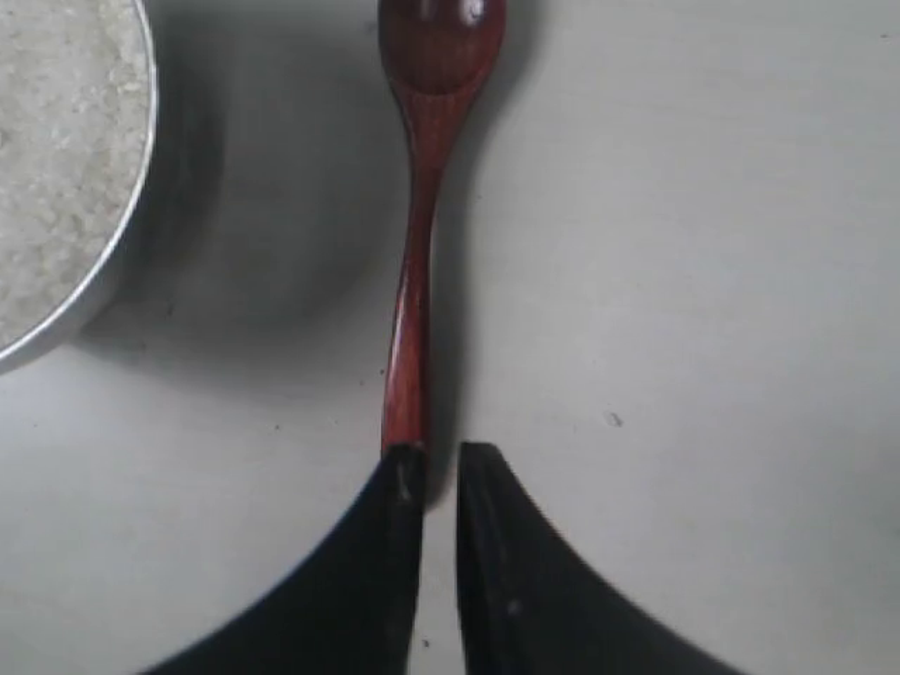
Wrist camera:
<question>As the picture shows it, must the rice seen at x=73, y=55 be moved right or left so that it lines up with the unmoving gripper?
[A] right
[B] left</question>
<answer>[A] right</answer>
<question>Which vertical direction in the image takes the gripper toward the spoon seen at x=439, y=42, down or up?
[A] up
[B] down</question>
<answer>[A] up</answer>
<question>in the image, relative to the spoon seen at x=439, y=42, is the rice seen at x=73, y=55 left or right?
[A] left
[B] right</question>
<answer>[A] left</answer>
